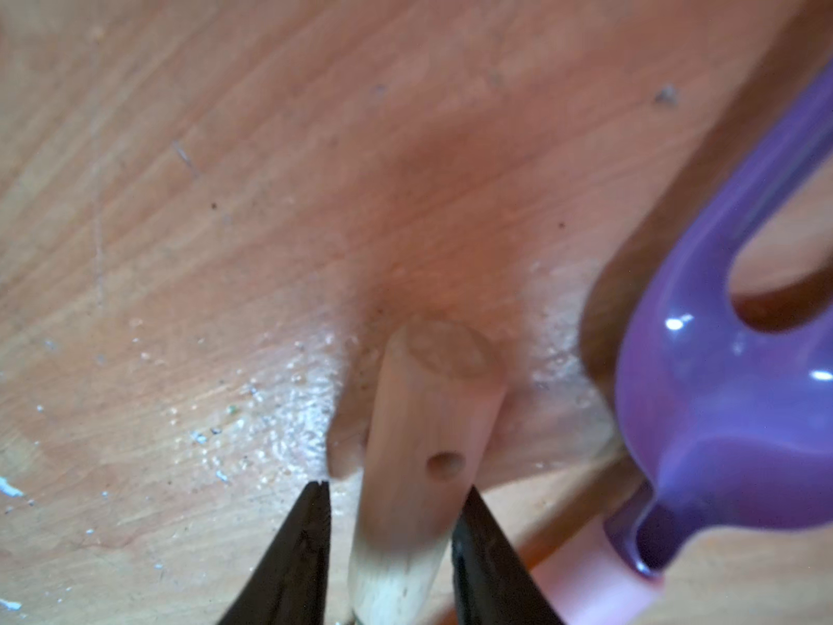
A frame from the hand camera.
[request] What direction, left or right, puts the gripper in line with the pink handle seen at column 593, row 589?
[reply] right
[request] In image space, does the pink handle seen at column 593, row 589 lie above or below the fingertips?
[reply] below
